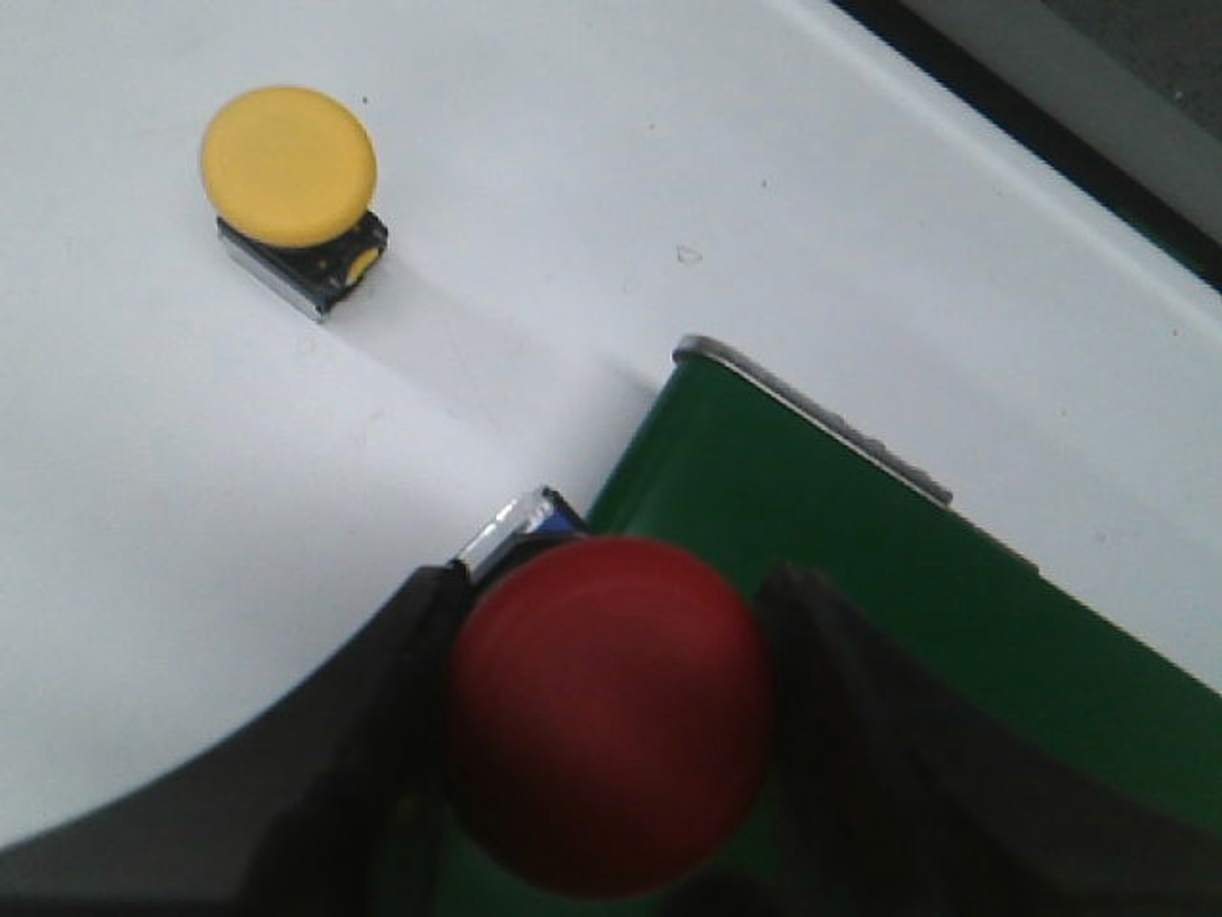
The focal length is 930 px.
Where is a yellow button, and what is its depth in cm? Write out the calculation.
Pixel: (287, 153)
Endpoints: (288, 86), (288, 247)
Span in the image = 247 − 86 = 161 px
Real span ≈ 3.8 cm
Distance = focal length × real span / span in the image = 930 × 3.8 / 161 = 22.0 cm
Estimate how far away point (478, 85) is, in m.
0.309
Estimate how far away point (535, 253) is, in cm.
30.4
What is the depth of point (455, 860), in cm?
20.4
